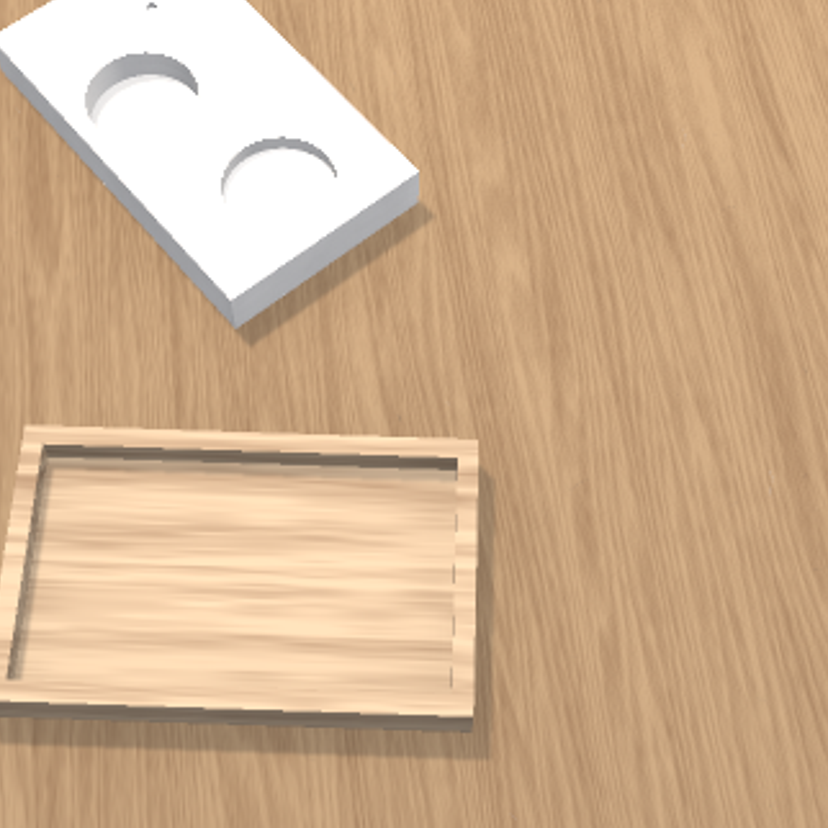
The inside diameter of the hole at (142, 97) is 5.0 cm.
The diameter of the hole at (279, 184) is 5.0 cm.
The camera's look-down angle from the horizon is 63°.
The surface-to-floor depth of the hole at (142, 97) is 1.6 cm.
